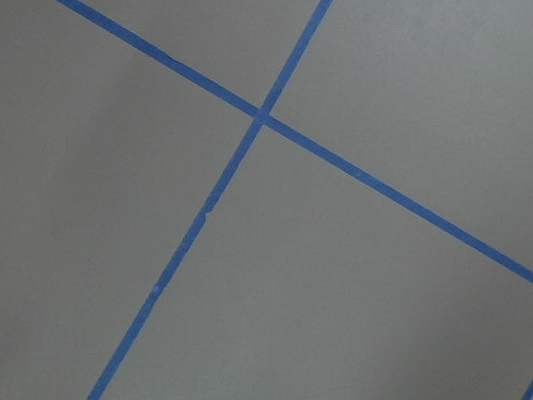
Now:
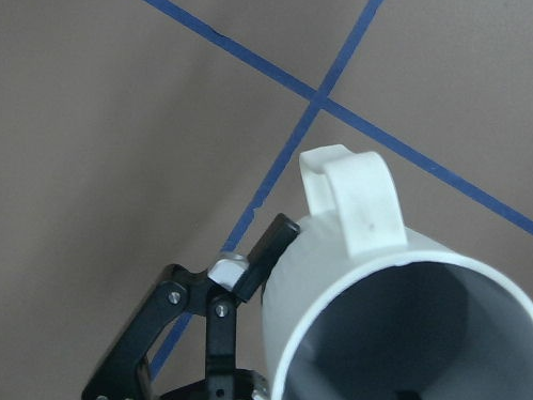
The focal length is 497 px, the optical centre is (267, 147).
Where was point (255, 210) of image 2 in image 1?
[207, 214]
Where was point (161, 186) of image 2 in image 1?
[120, 195]
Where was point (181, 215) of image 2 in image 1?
[138, 221]
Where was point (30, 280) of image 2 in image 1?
out of view
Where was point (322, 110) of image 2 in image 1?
[264, 126]
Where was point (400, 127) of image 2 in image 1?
[330, 140]
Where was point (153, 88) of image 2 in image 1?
[112, 106]
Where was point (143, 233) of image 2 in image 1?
[103, 239]
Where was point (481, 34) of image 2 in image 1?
[394, 62]
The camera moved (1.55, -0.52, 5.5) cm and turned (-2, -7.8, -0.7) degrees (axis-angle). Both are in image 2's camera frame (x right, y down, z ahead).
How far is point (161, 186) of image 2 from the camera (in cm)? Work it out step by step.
Match in image 1: (120, 195)
Lens distortion: small
Without the rotation = (120, 195) rotated by (2, 7.8, 0.7) degrees = (191, 175)
Shift in x = 191 - 161 = 30 px
Pixels from centre = 191 - 267 = -76 px
Depth = (focal length · move right - pixels from centre · move ahead) / shift = (497 · 1.55 - (-76) · 5.5) / 30 = (770.35 - (-418)) / 30 = 1188.35 / 30 = 39.6 cm
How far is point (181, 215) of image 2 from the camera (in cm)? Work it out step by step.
Match in image 1: (138, 221)
Lens distortion: small
Without the rotation = (138, 221) rotated by (2, 7.8, 0.7) degrees = (208, 201)
Shift in x = 208 - 181 = 27 px
Pixels from centre = 208 - 267 = -59 px
Depth = (focal length · move right - pixels from centre · move ahead) / shift = (497 · 1.55 - (-59) · 5.5) / 27 = (770.35 - (-324.5)) / 27 = 1094.85 / 27 = 40.5 cm
